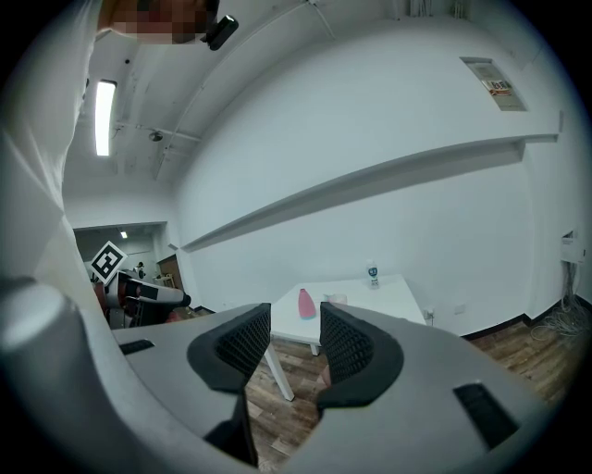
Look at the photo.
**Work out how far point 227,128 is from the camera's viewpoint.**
Around 55.9 in.

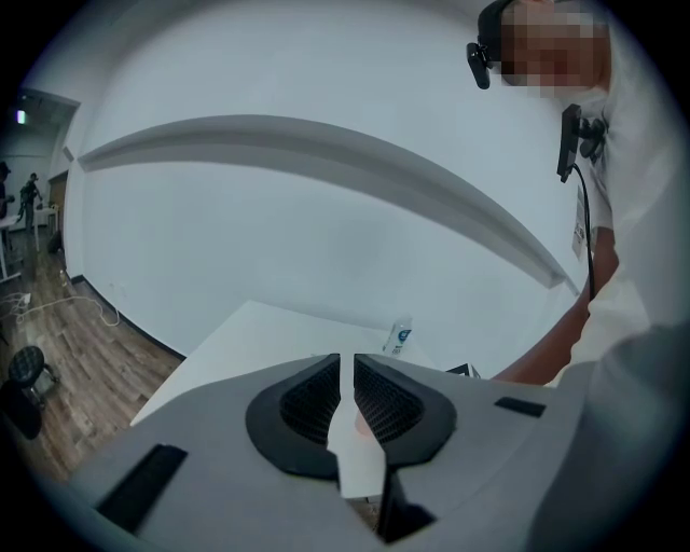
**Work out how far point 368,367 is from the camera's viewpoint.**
Around 3.5 in.

